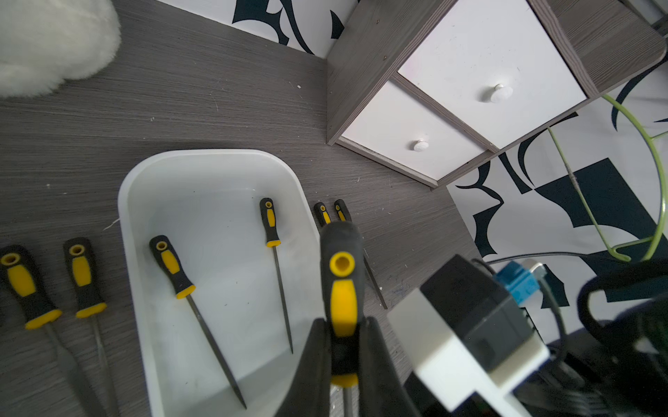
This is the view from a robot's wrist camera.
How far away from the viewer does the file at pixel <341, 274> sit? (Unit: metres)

~0.073 metres.

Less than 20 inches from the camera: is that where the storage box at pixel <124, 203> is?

Yes.

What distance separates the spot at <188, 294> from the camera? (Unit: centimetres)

~22.2 centimetres.

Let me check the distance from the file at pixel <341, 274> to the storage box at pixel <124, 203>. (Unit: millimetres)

~201 millimetres.

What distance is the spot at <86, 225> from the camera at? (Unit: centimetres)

~21.1 centimetres.

